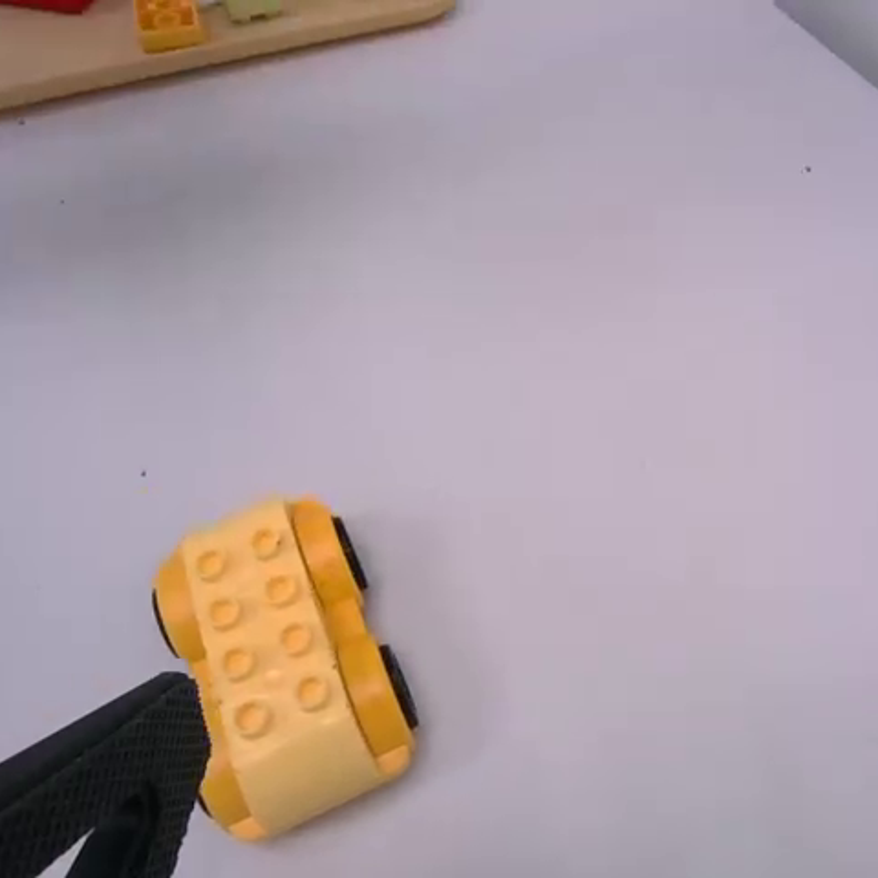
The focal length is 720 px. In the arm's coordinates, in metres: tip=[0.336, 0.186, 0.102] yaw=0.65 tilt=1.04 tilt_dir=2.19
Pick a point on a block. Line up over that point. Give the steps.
Block: pixel (310, 717)
Going straight down, the gripper lands at: (524, 827)
Offset right in the picture ≈ -0.056 m
Offset up in the picture ≈ 0.022 m
Picture right, in the arm's axes = (cos(yaw), sin(yaw)) = (cos(0.65), sin(0.65)) = (0.796, 0.605)
Picture up, in the arm's axes = (-sin(yaw), cos(yaw)) = (-0.605, 0.796)
Move = offset right × picture right + offset up × picture up = -0.056 × (0.796, 0.605) + 0.022 × (-0.605, 0.796) = (-0.058, -0.016) m
Target = tip + move = (0.336, 0.186) + (-0.058, -0.016) = (0.278, 0.170) m
Length of the move = √((-0.058)² + (-0.016)²) = 0.060 m
Already lined up (within 0.02 m)? 0.060 ≥ 0.02, so no
